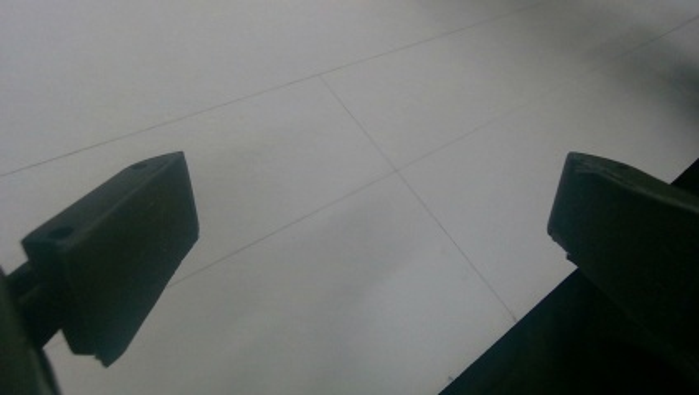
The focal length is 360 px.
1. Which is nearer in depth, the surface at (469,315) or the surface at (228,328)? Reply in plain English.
In the depth comparison of the surface at (469,315) and the surface at (228,328), the closer one is the surface at (228,328).
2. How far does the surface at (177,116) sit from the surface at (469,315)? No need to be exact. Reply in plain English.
A straight line from the surface at (469,315) to the surface at (177,116) would be 20 centimeters long.
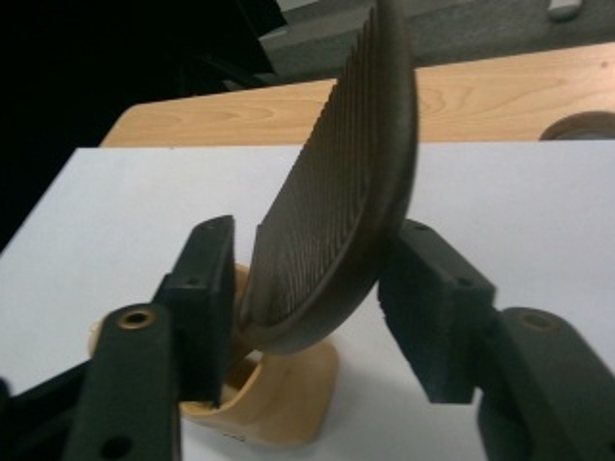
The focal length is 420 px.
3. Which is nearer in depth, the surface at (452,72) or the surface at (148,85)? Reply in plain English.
In the depth comparison of the surface at (452,72) and the surface at (148,85), the closer one is the surface at (452,72).
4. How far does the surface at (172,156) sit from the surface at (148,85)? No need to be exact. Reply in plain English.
A straight line from the surface at (148,85) to the surface at (172,156) would be 105 centimeters long.
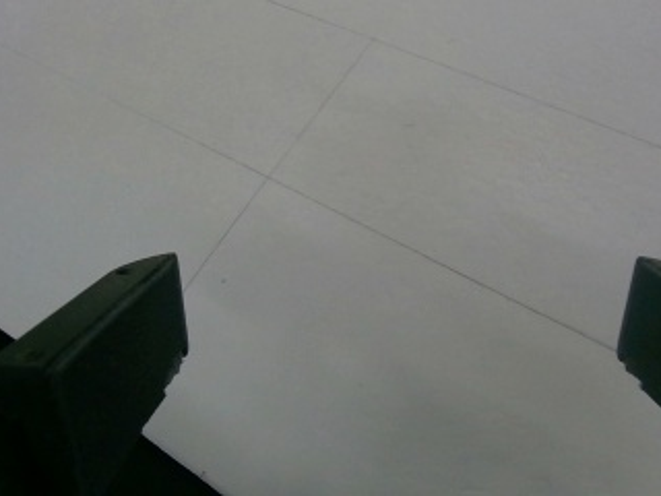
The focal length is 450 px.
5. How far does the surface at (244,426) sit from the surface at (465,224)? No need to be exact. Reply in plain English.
A straight line from the surface at (465,224) to the surface at (244,426) would be 11 centimeters long.
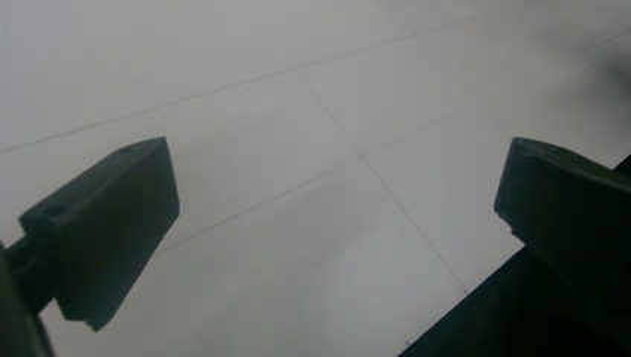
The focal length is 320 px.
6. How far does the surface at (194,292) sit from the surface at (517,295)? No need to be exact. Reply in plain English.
A straight line from the surface at (517,295) to the surface at (194,292) would be 19 centimeters long.
